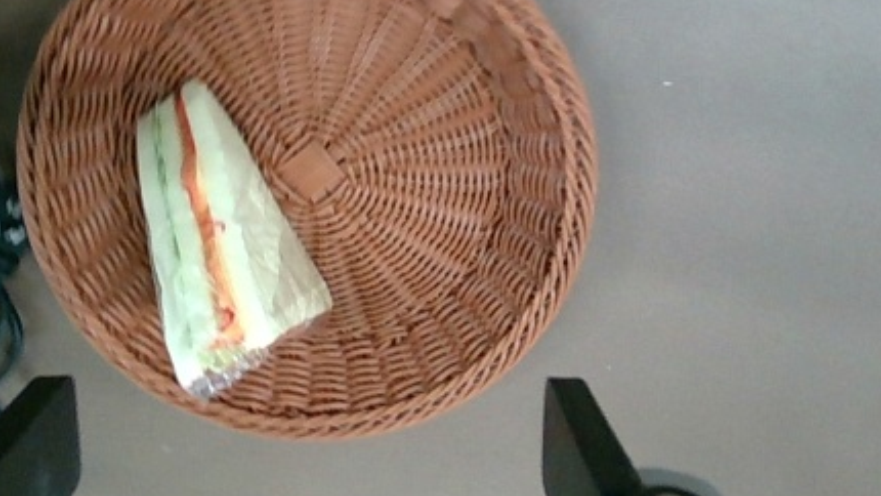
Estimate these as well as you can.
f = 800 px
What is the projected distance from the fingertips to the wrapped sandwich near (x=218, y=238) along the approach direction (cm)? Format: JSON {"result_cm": 20.7}
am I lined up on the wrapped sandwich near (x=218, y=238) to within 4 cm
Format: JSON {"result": false}
